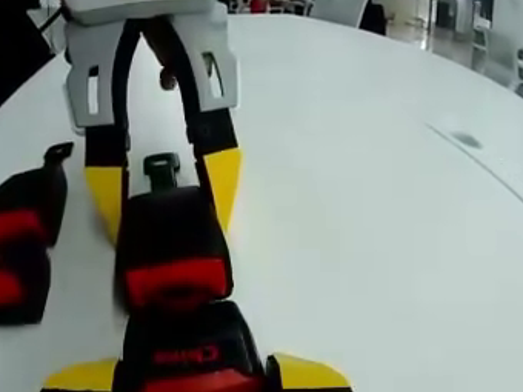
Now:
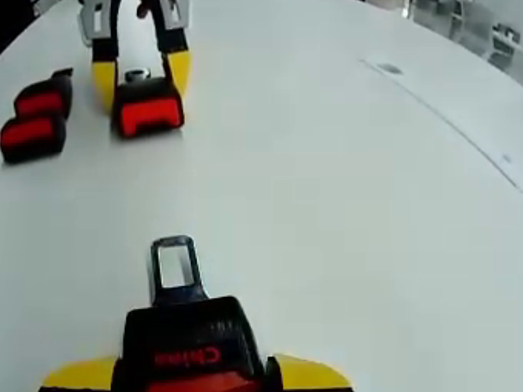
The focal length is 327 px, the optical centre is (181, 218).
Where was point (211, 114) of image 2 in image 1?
[274, 249]
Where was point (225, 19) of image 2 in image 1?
[264, 69]
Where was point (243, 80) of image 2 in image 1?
[309, 174]
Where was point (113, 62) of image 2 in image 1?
[119, 165]
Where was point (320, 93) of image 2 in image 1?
[411, 193]
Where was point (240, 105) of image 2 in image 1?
[314, 227]
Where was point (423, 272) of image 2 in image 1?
out of view
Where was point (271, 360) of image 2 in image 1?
on the gripper
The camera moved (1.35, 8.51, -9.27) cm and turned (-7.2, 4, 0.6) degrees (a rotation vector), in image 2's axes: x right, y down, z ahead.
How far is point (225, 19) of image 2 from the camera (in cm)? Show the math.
Same point in image 1: (264, 69)
Lens distortion: too large to triangulate
Depth by eye: about 54.5 cm
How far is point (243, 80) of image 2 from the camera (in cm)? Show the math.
Same point in image 1: (309, 174)
Lens distortion: too large to triangulate
Depth by eye: about 32.5 cm
